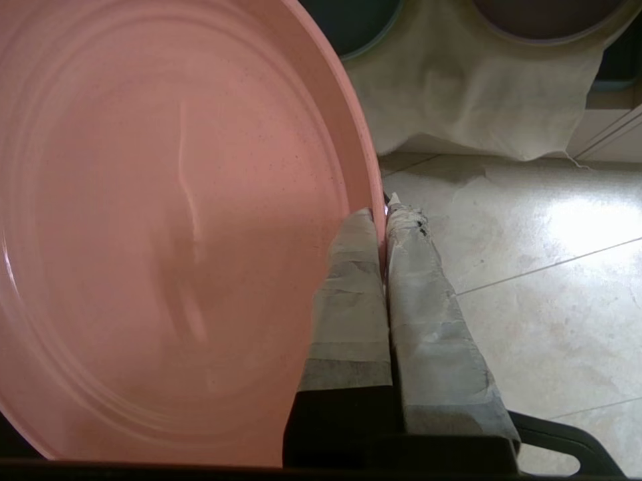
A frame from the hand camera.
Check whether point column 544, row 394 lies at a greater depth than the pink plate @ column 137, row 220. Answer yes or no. yes
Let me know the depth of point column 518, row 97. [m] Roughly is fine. 0.56
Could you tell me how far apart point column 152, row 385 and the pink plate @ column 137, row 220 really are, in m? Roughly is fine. 0.07
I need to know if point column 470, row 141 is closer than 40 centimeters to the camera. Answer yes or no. no
